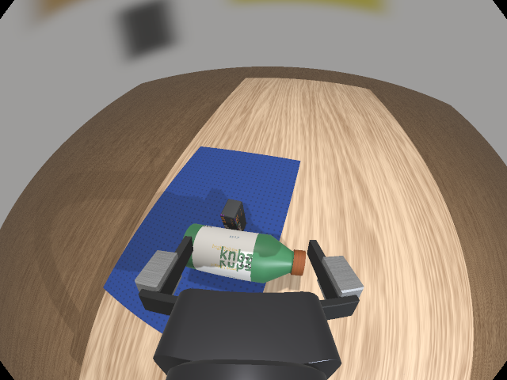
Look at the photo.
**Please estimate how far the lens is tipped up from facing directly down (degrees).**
42

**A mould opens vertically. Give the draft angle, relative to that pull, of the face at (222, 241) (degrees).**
88

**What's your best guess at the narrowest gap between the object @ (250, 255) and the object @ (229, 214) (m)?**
0.006

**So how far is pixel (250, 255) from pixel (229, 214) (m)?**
0.060

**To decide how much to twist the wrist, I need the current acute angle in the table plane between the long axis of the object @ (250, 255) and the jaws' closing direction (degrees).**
10

